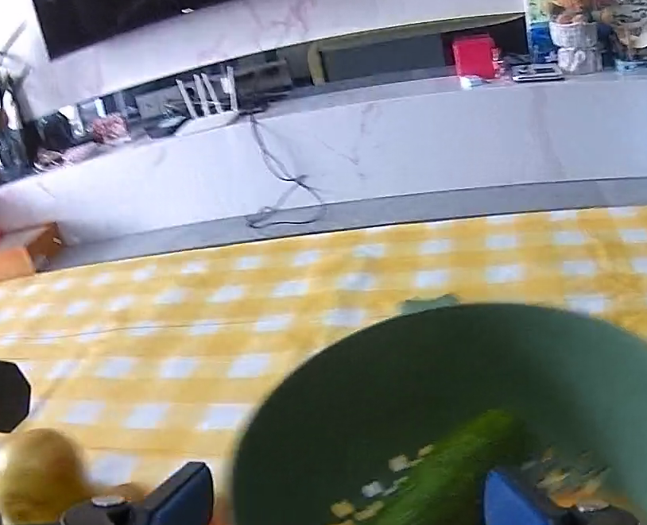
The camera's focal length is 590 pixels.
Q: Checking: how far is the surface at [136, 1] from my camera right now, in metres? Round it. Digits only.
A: 1.8
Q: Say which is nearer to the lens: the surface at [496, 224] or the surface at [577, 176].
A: surface at [496, 224]
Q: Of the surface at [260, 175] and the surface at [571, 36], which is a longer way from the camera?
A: surface at [260, 175]
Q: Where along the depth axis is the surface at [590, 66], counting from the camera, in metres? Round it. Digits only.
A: 1.6
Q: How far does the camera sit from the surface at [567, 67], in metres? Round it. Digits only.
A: 1.6
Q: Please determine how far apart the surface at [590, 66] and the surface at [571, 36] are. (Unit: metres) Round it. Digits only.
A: 0.1
